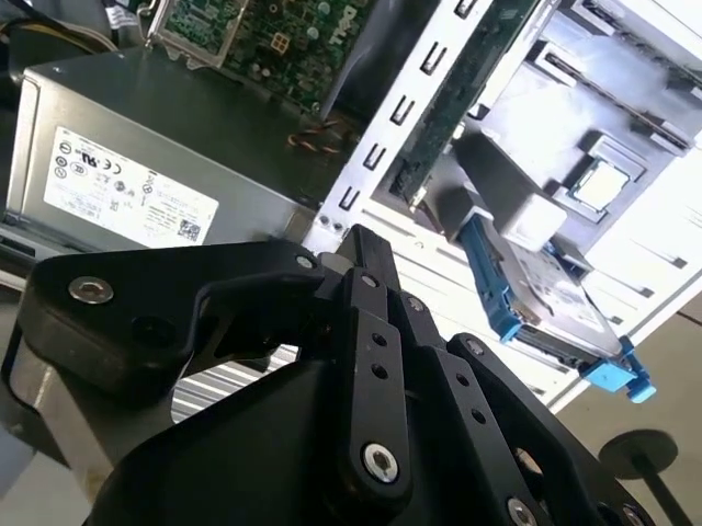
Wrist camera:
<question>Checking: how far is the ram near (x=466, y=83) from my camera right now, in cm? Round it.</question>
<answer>27 centimeters</answer>
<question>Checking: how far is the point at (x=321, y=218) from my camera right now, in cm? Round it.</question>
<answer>20 centimeters</answer>
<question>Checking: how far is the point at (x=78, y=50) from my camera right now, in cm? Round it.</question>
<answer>31 centimeters</answer>
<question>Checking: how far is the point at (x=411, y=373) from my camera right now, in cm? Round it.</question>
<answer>10 centimeters</answer>
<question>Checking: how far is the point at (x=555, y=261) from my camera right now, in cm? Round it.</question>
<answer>36 centimeters</answer>
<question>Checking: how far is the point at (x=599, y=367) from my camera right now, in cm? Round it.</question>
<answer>27 centimeters</answer>
